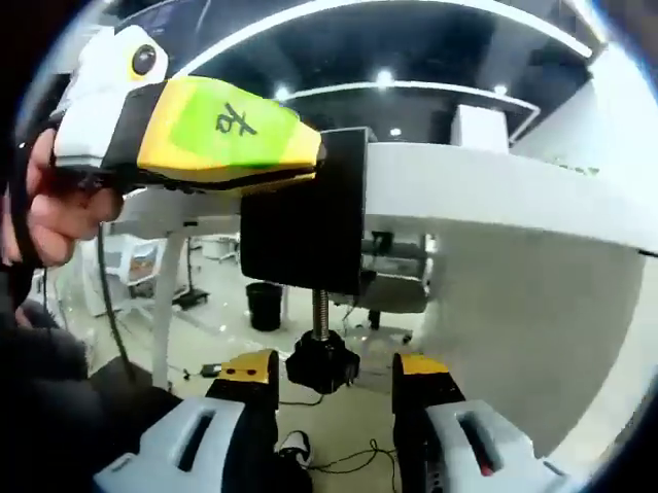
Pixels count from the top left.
Could you work out the distance between the black knob seen at column 322, row 360 and pixel column 382, row 396 in meters? No need to be exact. Return JSON.
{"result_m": 0.90}
Could you work out the distance between the threaded screw seen at column 320, row 308 and pixel column 379, row 176 in meters? No need to be exact. Return JSON.
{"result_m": 0.06}
Could you work out the distance between pixel column 400, row 371 and pixel column 201, row 294 in meters? No need to be exact. Return JSON.
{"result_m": 1.89}
